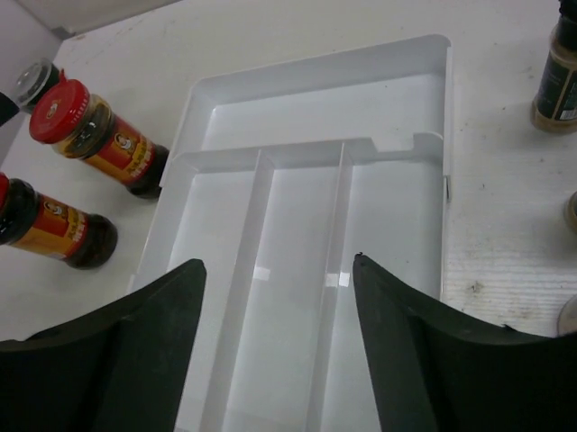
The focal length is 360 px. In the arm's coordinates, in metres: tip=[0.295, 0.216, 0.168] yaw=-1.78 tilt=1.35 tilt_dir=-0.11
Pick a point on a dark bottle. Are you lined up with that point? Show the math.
Dark bottle: at (558, 76)
Where the gripper would land, going straight down: (364, 322)
Gap right in the picture ~ 0.154 m
Gap up in the picture ~ 0.132 m
Picture right, in the arm's axes = (cos(yaw), sin(yaw)) = (cos(-1.78), sin(-1.78)) = (-0.208, -0.978)
Picture up, in the arm's axes = (-sin(yaw), cos(yaw)) = (0.978, -0.208)
Move = gap right * picture right + gap up * picture up = 0.154 * (-0.208, -0.978) + 0.132 * (0.978, -0.208) = (0.097, -0.178) m
Goal = tip + move = (0.295, 0.216) + (0.097, -0.178) = (0.392, 0.038) m
Length of the move = sqrt(0.097**2 + (-0.178)**2) = 0.203 m
Lined up (within 0.02 m)? 0.203 >= 0.02, so no
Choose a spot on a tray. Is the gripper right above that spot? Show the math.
Tray: at (306, 100)
Where the gripper would land, going straight down: (364, 322)
Gap right in the picture ~ -0.035 m
Gap up in the picture ~ 0.230 m
Picture right, in the arm's axes = (cos(yaw), sin(yaw)) = (cos(-1.78), sin(-1.78)) = (-0.208, -0.978)
Picture up, in the arm's axes = (-sin(yaw), cos(yaw)) = (0.978, -0.208)
Move = gap right * picture right + gap up * picture up = -0.035 * (-0.208, -0.978) + 0.230 * (0.978, -0.208) = (0.232, -0.014) m
Goal = tip + move = (0.295, 0.216) + (0.232, -0.014) = (0.527, 0.202) m
Length of the move = sqrt(0.232**2 + (-0.014)**2) = 0.232 m
Lined up (within 0.02 m)? 0.232 >= 0.02, so no
